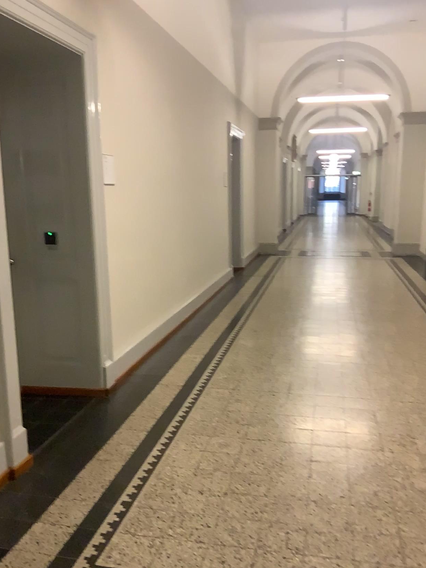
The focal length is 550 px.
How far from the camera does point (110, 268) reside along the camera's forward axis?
4.18 meters

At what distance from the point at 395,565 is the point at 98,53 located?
3530 mm

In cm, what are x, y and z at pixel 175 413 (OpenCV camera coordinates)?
(-25, 87, 368)

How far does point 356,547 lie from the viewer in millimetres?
2282

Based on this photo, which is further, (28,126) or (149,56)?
(149,56)

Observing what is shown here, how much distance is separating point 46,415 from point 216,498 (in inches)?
58.7

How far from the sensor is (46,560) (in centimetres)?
221

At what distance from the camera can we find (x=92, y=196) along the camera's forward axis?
379 centimetres

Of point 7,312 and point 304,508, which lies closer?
point 304,508

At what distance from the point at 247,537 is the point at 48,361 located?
7.39ft

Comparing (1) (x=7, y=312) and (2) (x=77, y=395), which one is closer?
(1) (x=7, y=312)

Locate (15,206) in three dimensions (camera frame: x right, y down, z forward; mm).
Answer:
(-1401, -548, 3911)

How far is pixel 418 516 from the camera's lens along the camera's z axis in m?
2.49

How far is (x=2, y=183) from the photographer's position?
3872mm

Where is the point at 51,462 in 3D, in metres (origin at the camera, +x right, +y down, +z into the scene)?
(-0.89, 0.98, 3.01)

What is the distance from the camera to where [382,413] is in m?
3.65

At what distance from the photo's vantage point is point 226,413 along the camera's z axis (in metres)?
3.69

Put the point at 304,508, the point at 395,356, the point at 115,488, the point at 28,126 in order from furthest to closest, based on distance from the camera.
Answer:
the point at 395,356 → the point at 28,126 → the point at 115,488 → the point at 304,508

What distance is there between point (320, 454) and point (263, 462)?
0.34 meters

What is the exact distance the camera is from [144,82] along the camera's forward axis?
4.79m

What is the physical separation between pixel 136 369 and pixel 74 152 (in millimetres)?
1843

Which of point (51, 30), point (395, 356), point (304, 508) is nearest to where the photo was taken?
point (304, 508)

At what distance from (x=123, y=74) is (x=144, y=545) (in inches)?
136
